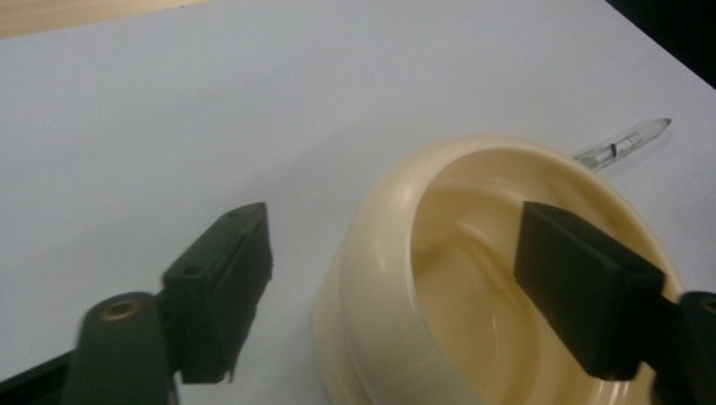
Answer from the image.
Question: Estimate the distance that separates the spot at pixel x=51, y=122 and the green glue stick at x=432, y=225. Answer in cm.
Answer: can't see any green glue stick

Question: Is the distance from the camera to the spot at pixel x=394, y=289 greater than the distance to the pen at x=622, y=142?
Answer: no

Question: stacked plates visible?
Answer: no

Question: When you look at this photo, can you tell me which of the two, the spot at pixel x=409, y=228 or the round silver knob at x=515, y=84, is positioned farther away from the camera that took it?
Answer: no round silver knob visible

